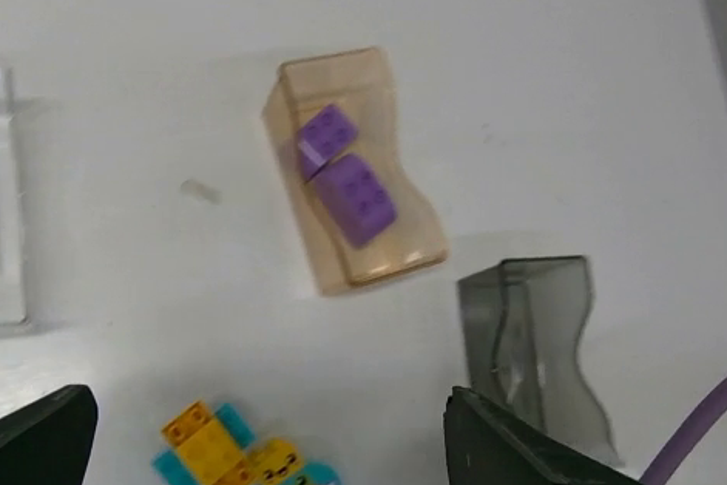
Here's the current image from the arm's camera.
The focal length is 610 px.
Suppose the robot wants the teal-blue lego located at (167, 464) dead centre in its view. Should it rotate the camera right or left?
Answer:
Left.
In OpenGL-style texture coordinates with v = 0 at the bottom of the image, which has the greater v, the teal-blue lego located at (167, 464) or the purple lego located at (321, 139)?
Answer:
The purple lego.
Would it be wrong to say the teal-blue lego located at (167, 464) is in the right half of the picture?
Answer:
Yes.
